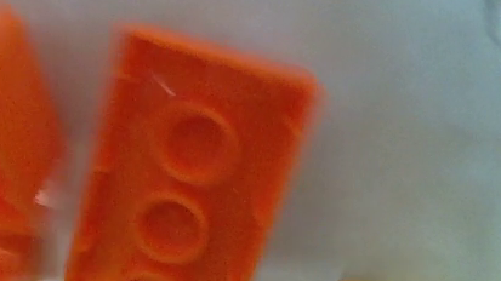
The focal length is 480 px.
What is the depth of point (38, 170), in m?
0.085
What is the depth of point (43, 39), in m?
0.089
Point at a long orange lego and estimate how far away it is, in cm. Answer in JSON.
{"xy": [205, 122], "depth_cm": 7.7}
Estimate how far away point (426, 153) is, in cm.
8.4
